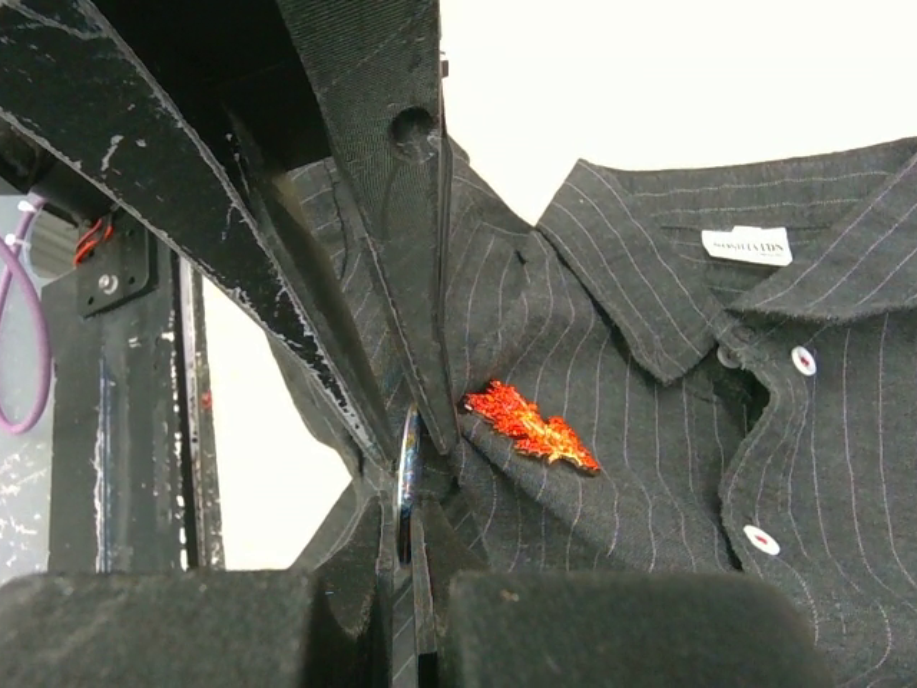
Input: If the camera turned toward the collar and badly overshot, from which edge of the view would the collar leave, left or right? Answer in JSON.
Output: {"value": "left"}
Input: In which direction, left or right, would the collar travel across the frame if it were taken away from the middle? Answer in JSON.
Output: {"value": "right"}
